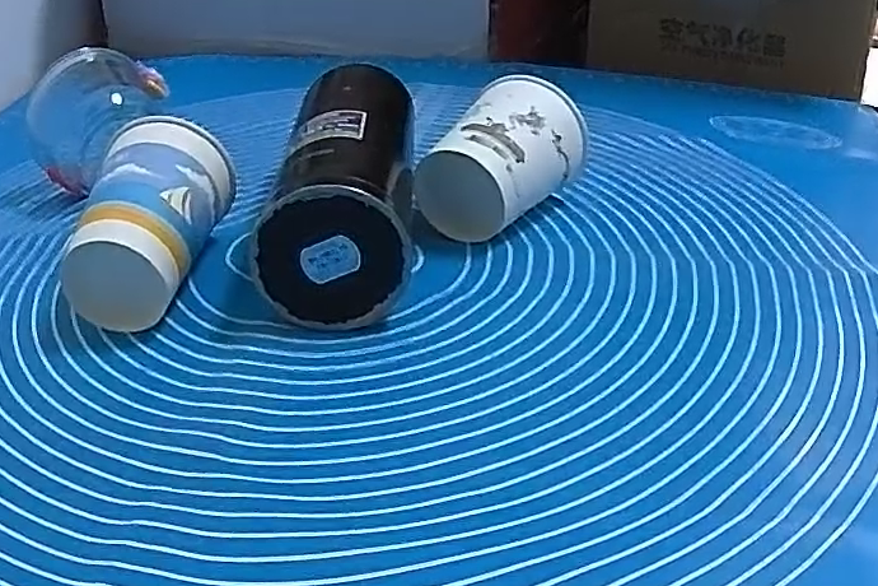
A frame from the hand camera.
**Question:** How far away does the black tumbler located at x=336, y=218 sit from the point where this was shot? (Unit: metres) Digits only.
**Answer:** 0.369

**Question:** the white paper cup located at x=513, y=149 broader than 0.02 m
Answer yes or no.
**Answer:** yes

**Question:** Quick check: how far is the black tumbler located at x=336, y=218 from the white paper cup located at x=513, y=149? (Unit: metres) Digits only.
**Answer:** 0.113

